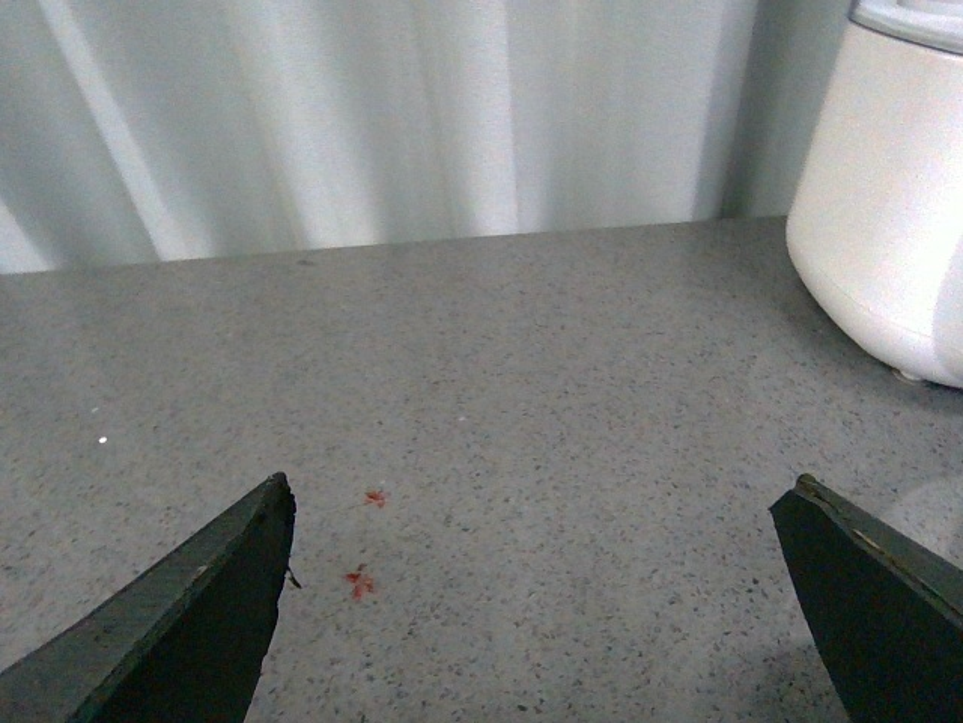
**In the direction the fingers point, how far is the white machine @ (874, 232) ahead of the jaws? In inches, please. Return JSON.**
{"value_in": 8.7}

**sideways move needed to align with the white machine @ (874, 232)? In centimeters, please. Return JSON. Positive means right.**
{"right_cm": 19.3}

